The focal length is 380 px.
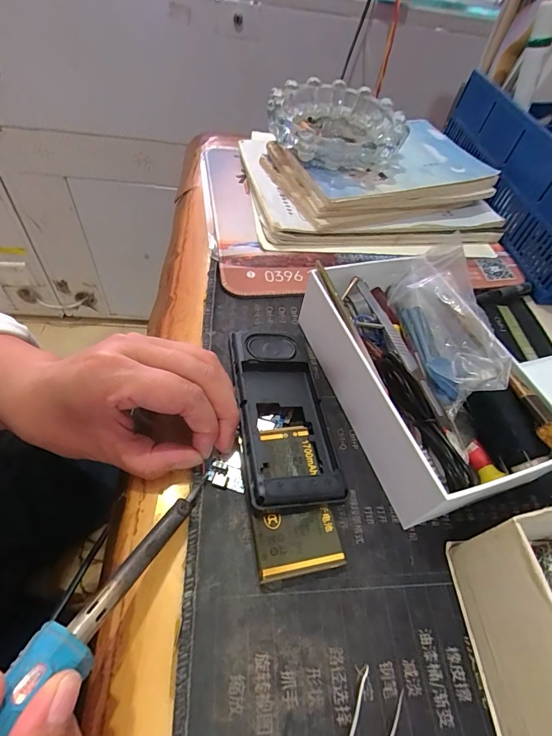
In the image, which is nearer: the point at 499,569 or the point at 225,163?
the point at 499,569

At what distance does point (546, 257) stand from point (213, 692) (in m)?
0.42

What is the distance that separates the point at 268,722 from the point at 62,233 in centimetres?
111.9

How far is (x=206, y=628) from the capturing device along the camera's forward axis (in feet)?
0.58

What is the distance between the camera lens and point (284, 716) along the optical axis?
161 millimetres

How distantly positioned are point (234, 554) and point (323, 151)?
329 mm

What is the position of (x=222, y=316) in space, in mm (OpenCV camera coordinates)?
(-43, -41, 300)

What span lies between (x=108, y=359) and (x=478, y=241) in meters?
0.38

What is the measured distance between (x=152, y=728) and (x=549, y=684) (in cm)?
16.0

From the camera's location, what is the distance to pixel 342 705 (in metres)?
0.17

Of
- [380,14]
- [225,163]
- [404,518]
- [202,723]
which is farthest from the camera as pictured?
[380,14]

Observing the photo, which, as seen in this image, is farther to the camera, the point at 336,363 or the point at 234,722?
the point at 336,363

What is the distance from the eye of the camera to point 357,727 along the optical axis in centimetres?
16.1

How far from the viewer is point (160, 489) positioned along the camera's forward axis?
8.52 inches

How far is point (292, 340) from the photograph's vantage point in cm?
26.8

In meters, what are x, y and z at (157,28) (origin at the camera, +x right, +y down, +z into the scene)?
(-0.215, -0.615, 0.679)

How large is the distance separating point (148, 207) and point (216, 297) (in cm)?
77.7

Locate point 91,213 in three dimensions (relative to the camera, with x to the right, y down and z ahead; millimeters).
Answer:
(-468, -393, 956)

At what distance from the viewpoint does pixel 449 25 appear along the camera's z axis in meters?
0.69

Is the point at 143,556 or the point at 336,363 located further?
the point at 336,363

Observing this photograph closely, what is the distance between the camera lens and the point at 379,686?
17.0cm

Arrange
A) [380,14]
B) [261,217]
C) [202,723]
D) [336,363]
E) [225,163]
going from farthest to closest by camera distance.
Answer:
[380,14] > [225,163] > [261,217] > [336,363] > [202,723]

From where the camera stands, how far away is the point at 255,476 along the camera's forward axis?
198 mm
